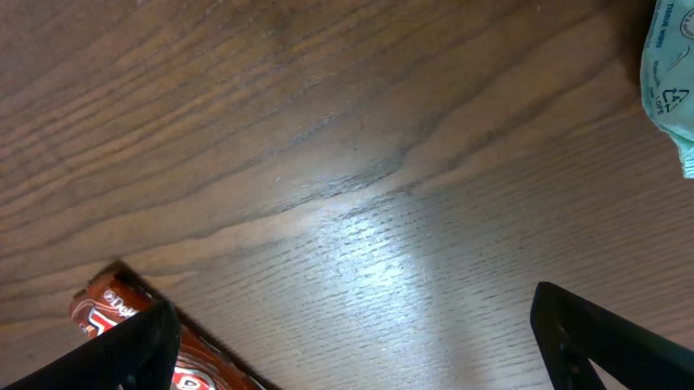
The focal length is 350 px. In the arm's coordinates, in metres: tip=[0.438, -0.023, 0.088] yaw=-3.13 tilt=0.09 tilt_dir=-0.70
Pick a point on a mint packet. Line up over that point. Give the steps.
Mint packet: pixel (668, 55)
Spot straight below the gripper: (356, 194)
Offset right in the image ≈ 0.122 m
Offset up in the image ≈ 0.068 m
Image right, in the arm's axes = (cos(yaw), sin(yaw)) = (cos(-3.13), sin(-3.13)) = (-1.000, -0.012)
Image up, in the arm's axes = (-sin(yaw), cos(yaw)) = (0.012, -1.000)
Move = offset right · image right + offset up · image up = 0.122 · (-1.000, -0.012) + 0.068 · (0.012, -1.000) = (-0.121, -0.069) m
Target = tip + move = (0.438, -0.023) + (-0.121, -0.069) = (0.317, -0.092) m
Length of the move = √((-0.121)² + (-0.069)²) = 0.139 m
Lined up before the move (within 0.02 m)? 0.139 ≥ 0.02, so no
